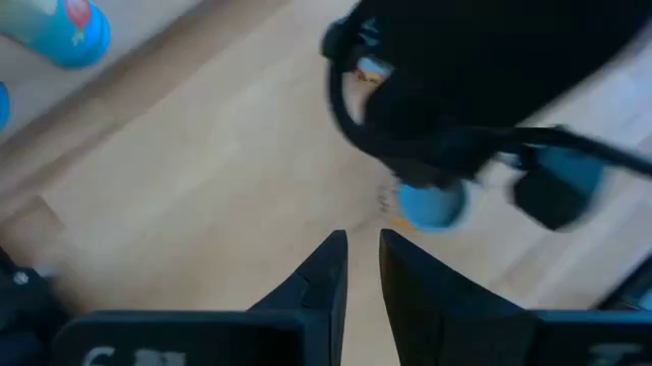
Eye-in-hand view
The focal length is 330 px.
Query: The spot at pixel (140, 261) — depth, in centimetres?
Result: about 33.4 cm
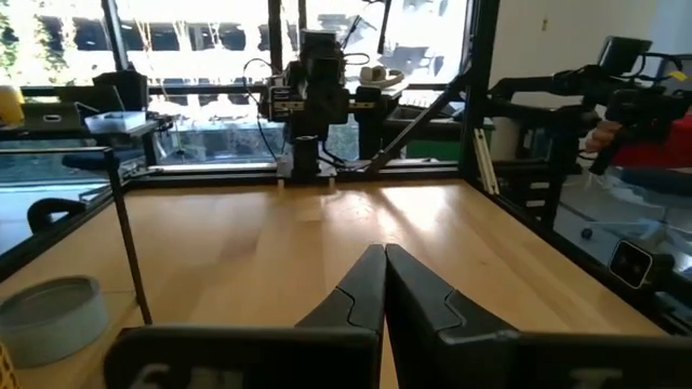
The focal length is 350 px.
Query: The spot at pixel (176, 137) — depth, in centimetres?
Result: about 288.0 cm
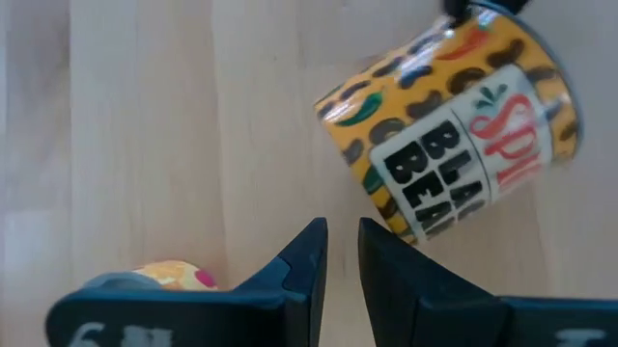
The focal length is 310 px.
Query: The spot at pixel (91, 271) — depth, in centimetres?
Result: about 16.8 cm
